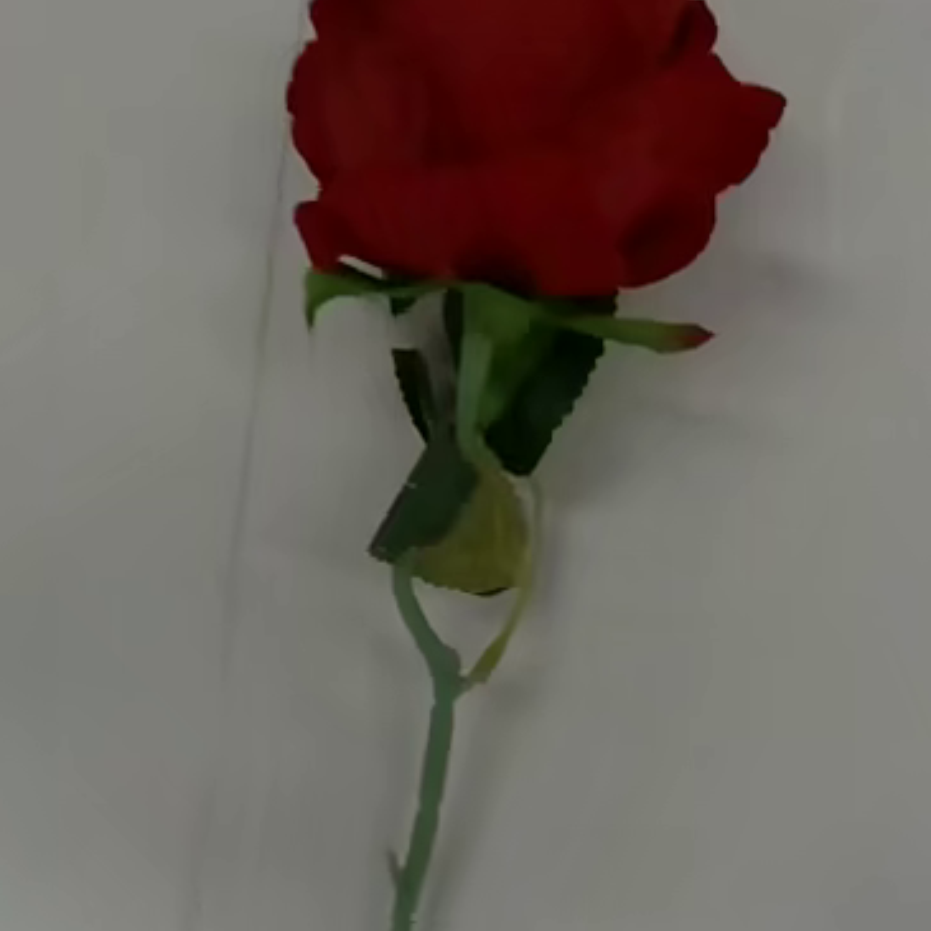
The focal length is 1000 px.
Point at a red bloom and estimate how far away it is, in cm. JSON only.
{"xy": [499, 95], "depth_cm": 15.2}
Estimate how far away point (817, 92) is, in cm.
19.7
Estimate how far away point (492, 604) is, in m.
0.234
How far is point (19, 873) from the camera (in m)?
0.287
